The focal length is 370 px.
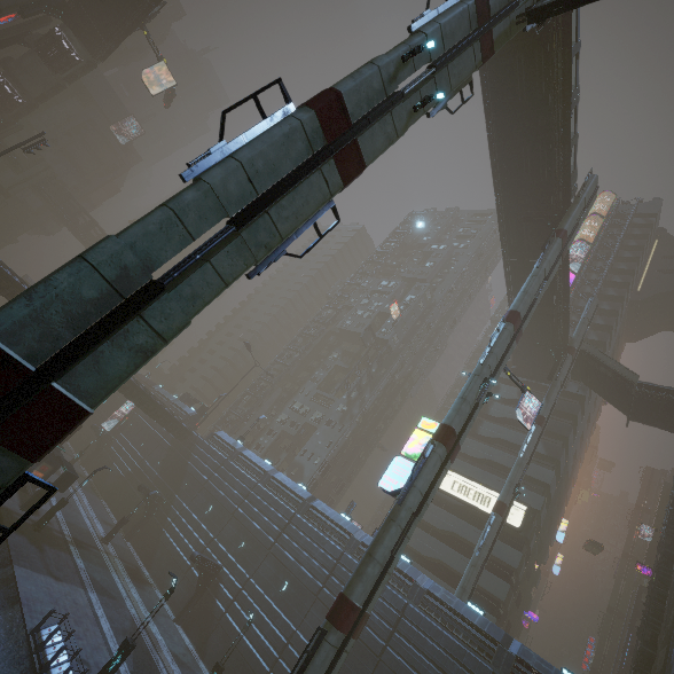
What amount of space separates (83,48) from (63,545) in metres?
59.4

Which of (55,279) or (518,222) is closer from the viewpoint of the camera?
(55,279)

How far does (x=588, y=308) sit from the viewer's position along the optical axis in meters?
39.4

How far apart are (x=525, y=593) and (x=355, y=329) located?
1722 inches

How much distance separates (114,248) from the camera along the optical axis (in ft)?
21.3

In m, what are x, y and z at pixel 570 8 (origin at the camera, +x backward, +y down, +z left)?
(-13.57, -12.11, -8.62)

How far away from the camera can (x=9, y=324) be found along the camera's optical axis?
5.67 meters

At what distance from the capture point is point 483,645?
2206cm

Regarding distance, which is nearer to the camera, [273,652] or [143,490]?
[273,652]

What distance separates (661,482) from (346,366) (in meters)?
66.7

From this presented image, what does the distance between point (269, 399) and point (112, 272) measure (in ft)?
199

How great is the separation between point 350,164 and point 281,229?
2.94m

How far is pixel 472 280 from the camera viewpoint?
7821cm

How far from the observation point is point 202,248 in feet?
25.1

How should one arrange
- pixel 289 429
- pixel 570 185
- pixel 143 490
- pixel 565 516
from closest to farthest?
pixel 570 185
pixel 143 490
pixel 289 429
pixel 565 516

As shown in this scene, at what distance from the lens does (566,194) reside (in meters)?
29.2

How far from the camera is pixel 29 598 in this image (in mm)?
19750

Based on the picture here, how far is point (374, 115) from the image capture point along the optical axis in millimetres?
10160

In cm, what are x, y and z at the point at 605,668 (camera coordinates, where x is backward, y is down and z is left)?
(-5181, 4790, -3884)

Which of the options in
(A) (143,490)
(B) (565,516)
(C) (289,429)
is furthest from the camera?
(B) (565,516)

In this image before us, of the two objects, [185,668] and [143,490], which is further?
[143,490]

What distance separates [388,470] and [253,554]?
65.9 feet

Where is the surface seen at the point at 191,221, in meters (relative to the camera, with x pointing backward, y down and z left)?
(-7.37, -2.29, 2.88)
